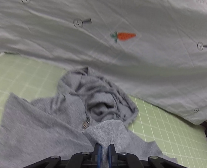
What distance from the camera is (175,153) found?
14.14 inches

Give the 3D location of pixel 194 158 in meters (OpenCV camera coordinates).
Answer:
(0.338, 0.255, 0.384)

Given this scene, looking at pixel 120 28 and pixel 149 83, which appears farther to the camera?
pixel 149 83

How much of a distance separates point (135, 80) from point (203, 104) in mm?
335

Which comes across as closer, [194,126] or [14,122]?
[14,122]

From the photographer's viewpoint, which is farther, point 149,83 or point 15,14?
point 149,83

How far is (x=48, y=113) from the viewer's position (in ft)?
0.81

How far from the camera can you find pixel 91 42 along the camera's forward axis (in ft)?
1.40

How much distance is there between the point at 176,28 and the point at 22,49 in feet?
1.61

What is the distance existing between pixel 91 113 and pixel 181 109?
40.3 cm

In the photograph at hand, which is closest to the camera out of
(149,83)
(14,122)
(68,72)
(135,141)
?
(14,122)

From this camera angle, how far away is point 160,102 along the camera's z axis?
52.1 centimetres

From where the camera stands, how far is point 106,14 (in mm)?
378

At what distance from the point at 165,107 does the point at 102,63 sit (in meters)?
0.30

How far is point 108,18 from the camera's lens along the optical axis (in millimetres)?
386

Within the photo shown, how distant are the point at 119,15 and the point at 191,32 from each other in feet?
0.79

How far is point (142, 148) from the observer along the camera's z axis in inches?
12.24

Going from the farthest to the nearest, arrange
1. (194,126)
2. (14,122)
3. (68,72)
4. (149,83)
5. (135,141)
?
(194,126) > (149,83) > (68,72) > (135,141) > (14,122)

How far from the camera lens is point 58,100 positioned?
0.27 metres

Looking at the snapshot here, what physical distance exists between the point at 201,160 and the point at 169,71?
0.38 metres

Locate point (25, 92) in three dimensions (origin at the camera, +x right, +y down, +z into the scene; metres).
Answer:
(-0.186, 0.012, 0.301)

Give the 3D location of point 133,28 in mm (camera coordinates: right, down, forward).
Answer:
(89, -172, 401)

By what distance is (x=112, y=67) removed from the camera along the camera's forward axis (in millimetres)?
469
